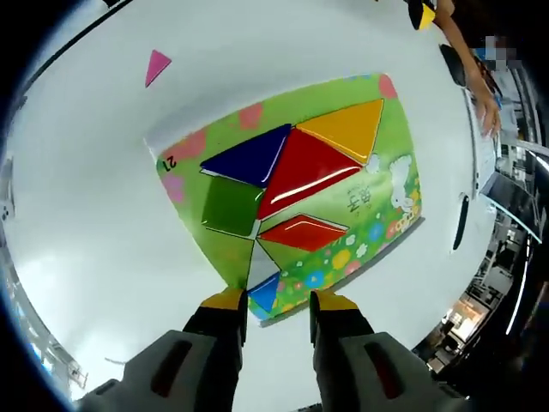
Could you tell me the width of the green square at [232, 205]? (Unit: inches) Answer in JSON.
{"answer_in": 1.3}
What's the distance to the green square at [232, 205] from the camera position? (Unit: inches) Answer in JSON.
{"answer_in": 4.4}
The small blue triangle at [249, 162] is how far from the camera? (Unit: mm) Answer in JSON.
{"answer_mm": 108}
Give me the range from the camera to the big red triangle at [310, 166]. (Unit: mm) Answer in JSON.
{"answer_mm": 118}
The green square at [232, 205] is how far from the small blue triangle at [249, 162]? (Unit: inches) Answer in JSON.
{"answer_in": 1.1}
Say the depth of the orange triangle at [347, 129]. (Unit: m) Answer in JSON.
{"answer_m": 0.118}
